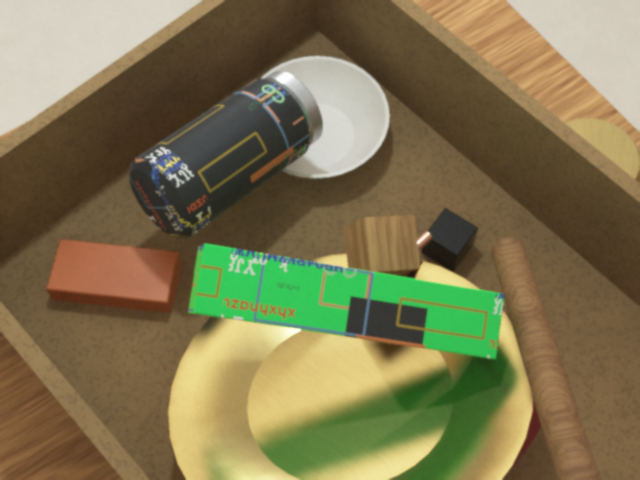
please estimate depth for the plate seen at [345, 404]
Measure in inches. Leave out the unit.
26.8

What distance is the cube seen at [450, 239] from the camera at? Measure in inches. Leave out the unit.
30.5

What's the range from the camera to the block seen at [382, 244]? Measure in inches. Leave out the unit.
27.4

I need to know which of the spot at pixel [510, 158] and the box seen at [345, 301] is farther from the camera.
spot at pixel [510, 158]

